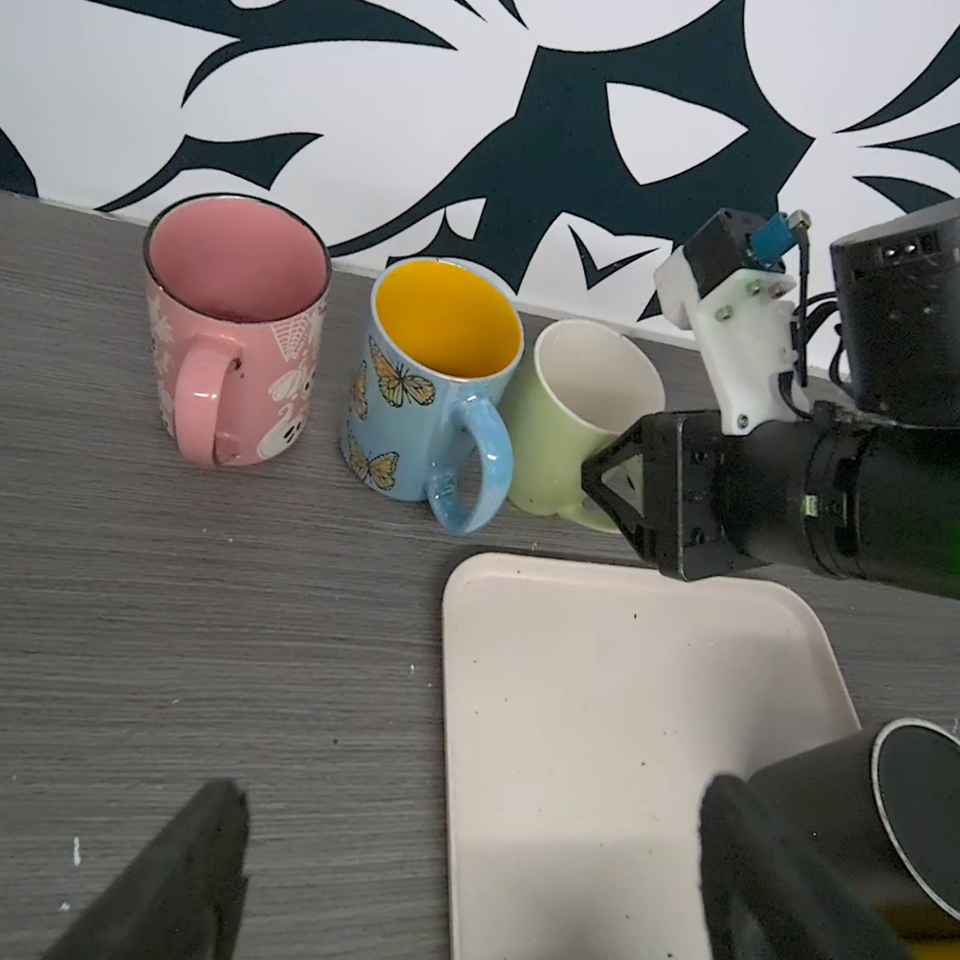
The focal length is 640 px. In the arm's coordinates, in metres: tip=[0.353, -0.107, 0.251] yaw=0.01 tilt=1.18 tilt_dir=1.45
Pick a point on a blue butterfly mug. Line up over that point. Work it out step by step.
Blue butterfly mug: at (446, 338)
Going straight down, the gripper lands at: (292, 954)
Error right in the image ≈ 0.039 m
Error up in the image ≈ 0.276 m
Image right, in the arm's axes = (cos(yaw), sin(yaw)) = (cos(0.01), sin(0.01)) = (1.000, 0.010)
Image up, in the arm's axes = (-sin(yaw), cos(yaw)) = (-0.010, 1.000)
Move = error right × image right + error up × image up = 0.039 × (1.000, 0.010) + 0.276 × (-0.010, 1.000) = (0.036, 0.276) m
New position = tip + move = (0.353, -0.107) + (0.036, 0.276) = (0.389, 0.169) m
Length of the move = √(0.036² + 0.276²) = 0.278 m
Lined up before the move (within 0.02 m)? 0.278 ≥ 0.02, so no
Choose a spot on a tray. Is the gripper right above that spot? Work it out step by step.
Tray: at (624, 681)
Going straight down, the gripper lands at: (292, 954)
Error right in the image ≈ 0.174 m
Error up in the image ≈ 0.124 m
Image right, in the arm's axes = (cos(yaw), sin(yaw)) = (cos(0.01), sin(0.01)) = (1.000, 0.010)
Image up, in the arm's axes = (-sin(yaw), cos(yaw)) = (-0.010, 1.000)
Move = error right × image right + error up × image up = 0.174 × (1.000, 0.010) + 0.124 × (-0.010, 1.000) = (0.173, 0.126) m
New position = tip + move = (0.353, -0.107) + (0.173, 0.126) = (0.526, 0.019) m
Length of the move = √(0.173² + 0.126²) = 0.214 m
Lined up (within 0.02 m)? 0.214 ≥ 0.02, so no
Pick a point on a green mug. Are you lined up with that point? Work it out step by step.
Green mug: at (586, 386)
Going straight down, the gripper lands at: (292, 954)
Error right in the image ≈ 0.135 m
Error up in the image ≈ 0.272 m
Image right, in the arm's axes = (cos(yaw), sin(yaw)) = (cos(0.01), sin(0.01)) = (1.000, 0.010)
Image up, in the arm's axes = (-sin(yaw), cos(yaw)) = (-0.010, 1.000)
Move = error right × image right + error up × image up = 0.135 × (1.000, 0.010) + 0.272 × (-0.010, 1.000) = (0.132, 0.273) m
New position = tip + move = (0.353, -0.107) + (0.132, 0.273) = (0.485, 0.166) m
Length of the move = √(0.132² + 0.273²) = 0.303 m
Lined up (within 0.02 m)? 0.303 ≥ 0.02, so no
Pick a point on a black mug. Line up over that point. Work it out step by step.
Black mug: at (905, 813)
Going straight down, the gripper lands at: (292, 954)
Error right in the image ≈ 0.247 m
Error up in the image ≈ 0.043 m
Image right, in the arm's axes = (cos(yaw), sin(yaw)) = (cos(0.01), sin(0.01)) = (1.000, 0.010)
Image up, in the arm's axes = (-sin(yaw), cos(yaw)) = (-0.010, 1.000)
Move = error right × image right + error up × image up = 0.247 × (1.000, 0.010) + 0.043 × (-0.010, 1.000) = (0.247, 0.045) m
New position = tip + move = (0.353, -0.107) + (0.247, 0.045) = (0.600, -0.062) m
Length of the move = √(0.247² + 0.045²) = 0.251 m
Lined up before the move (within 0.02 m)? 0.251 ≥ 0.02, so no
